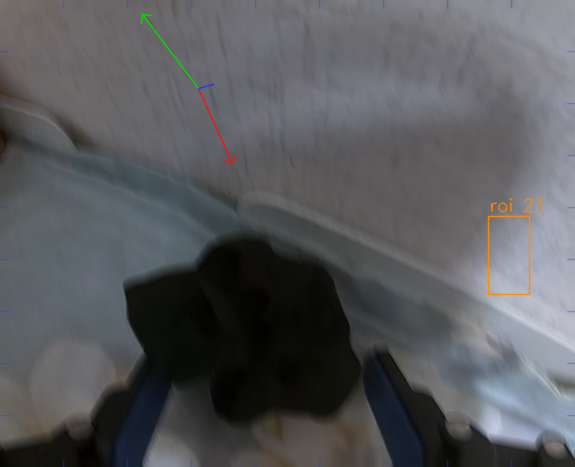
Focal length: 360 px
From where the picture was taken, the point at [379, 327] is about 134 millimeters away.
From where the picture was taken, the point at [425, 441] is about 68 millimeters away.
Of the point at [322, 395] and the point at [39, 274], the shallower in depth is the point at [322, 395].
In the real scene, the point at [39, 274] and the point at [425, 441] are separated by 193 millimeters, point to point.
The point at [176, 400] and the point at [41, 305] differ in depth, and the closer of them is the point at [176, 400].
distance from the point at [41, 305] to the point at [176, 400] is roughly 92 millimeters
